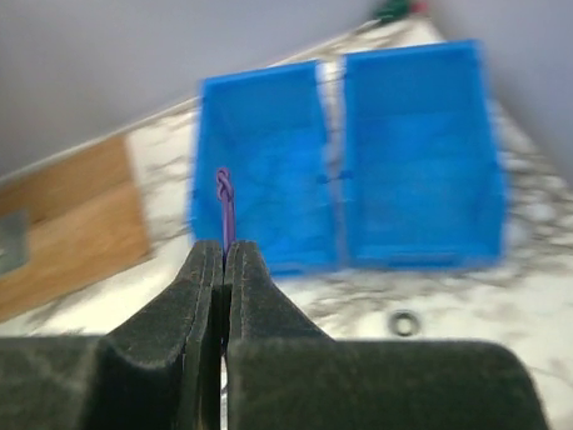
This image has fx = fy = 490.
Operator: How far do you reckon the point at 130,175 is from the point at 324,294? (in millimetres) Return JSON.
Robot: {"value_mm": 323}
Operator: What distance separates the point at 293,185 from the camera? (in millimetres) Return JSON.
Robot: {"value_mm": 635}
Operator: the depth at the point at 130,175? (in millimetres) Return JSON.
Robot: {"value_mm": 681}
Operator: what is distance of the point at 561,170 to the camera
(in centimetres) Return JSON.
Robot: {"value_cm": 58.4}
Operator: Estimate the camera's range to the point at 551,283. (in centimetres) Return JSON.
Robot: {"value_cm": 52.6}
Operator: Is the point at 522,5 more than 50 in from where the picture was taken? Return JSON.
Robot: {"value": false}
